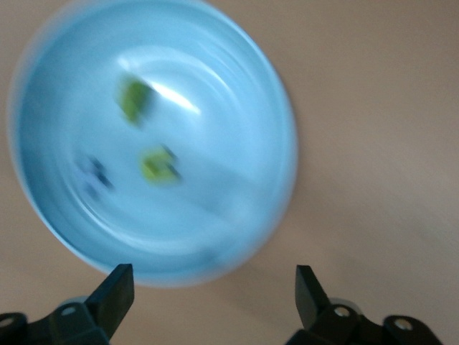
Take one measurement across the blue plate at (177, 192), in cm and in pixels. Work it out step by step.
Real size ≈ 20.3 cm
Edge pixels: (11, 143), (295, 143)
Size in the image = 295 - 11 = 284 px
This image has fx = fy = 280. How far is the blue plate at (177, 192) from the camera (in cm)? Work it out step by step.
Distance from the camera = focal length * real size / size in the image = 280 * 20.3 / 284 = 20.0 cm
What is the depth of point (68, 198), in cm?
22.0
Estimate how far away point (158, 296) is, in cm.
24.0
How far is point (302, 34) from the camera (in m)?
0.19
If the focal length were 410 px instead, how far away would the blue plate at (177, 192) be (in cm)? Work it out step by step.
Distance from the camera = focal length * real size / size in the image = 410 * 20.3 / 284 = 29.3 cm
